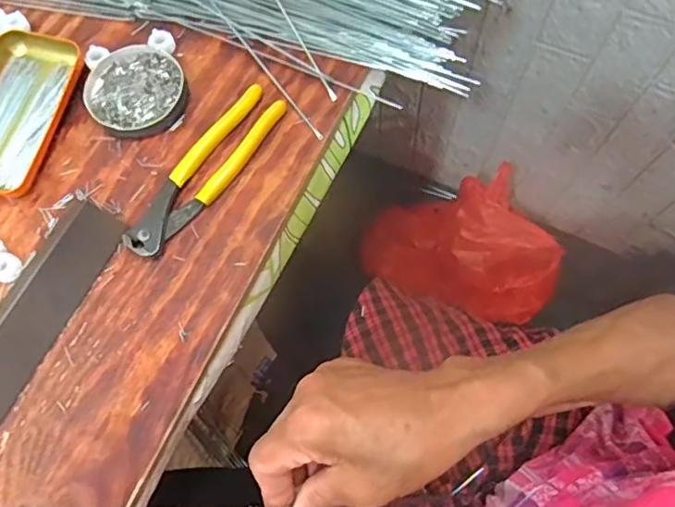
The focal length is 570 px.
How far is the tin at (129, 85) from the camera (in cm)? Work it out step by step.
Opposite edges: (83, 91), (187, 91)
True size across the line of sight ≈ 8.8 cm
Apparent size = 187 − 83 = 104 px
Depth = focal length × true size / apparent size = 570 × 8.8 / 104 = 48.2 cm
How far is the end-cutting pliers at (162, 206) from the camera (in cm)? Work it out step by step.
Opposite edges: (279, 99), (145, 257)
True size across the line of sight ≈ 16.5 cm
Apparent size = √((279 − 145)² + (257 − 99)²) = 207 px
Depth = focal length × true size / apparent size = 570 × 16.5 / 207 = 45.4 cm
